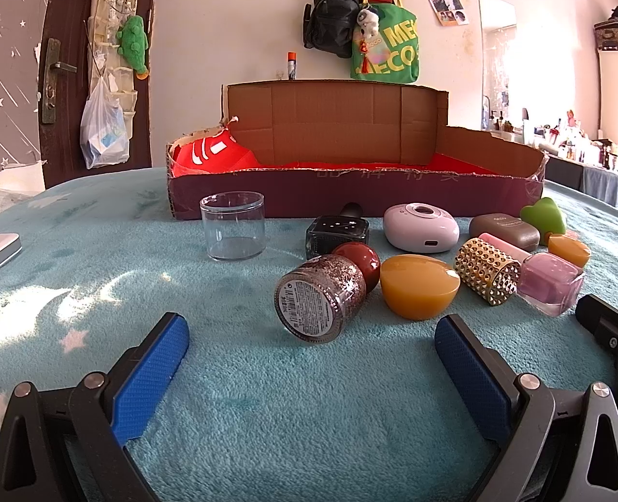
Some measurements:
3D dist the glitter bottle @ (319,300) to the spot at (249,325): 34 millimeters
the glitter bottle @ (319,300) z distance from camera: 105 millimeters
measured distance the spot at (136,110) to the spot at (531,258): 1450 millimeters
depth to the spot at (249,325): 119 millimeters
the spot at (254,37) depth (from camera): 1101 millimeters
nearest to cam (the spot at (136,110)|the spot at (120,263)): the spot at (120,263)
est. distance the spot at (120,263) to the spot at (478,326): 201 millimeters
